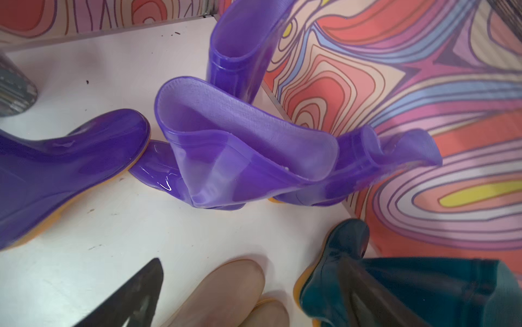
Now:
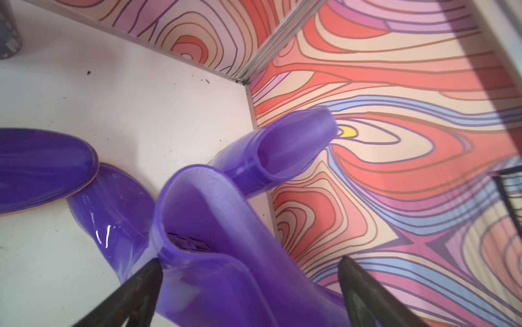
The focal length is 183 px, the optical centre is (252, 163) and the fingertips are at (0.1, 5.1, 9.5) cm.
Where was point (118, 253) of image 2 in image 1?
[179, 188]
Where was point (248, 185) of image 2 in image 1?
[228, 82]
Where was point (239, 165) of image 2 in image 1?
[213, 70]
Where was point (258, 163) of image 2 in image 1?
[222, 56]
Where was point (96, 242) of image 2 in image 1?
[164, 190]
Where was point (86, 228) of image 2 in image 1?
[154, 185]
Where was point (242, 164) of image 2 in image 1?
[213, 67]
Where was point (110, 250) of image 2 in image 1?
[174, 190]
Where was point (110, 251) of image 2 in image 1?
[174, 190]
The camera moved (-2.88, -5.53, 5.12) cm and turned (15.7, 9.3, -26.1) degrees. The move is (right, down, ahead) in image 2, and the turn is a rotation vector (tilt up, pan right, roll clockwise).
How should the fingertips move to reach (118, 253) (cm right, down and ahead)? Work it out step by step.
In image 1: (179, 188)
Lens distortion: small, but non-square pixels can throw off triangulation
Depth by eye ≈ 23.9 cm
Right of the camera ≈ -17.4 cm
Down from the camera ≈ 10.9 cm
Offset = (right, down, depth) − fingertips = (-17.4, 10.9, 23.9) − (0.1, 5.1, 9.5) = (-17.5, 5.8, 14.4) cm
Between the fingers? no
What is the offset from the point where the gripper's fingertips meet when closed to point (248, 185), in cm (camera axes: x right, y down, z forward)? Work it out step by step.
In image 1: (228, 82)
Lens distortion: small, but non-square pixels can throw off triangulation
Depth by eye ≈ 16.4 cm
Right of the camera = (x − centre x) × depth ÷ focal length = (248 − 252) × 16.4 ÷ 183 = -0.4 cm
Down from the camera = (y − centre y) × depth ÷ focal length = (185 − 163) × 16.4 ÷ 183 = 2.0 cm
Offset = (right, down, depth) − fingertips = (-0.4, 2.0, 16.4) − (0.1, 5.1, 9.5) = (-0.5, -3.1, 6.9) cm
Between the fingers? no
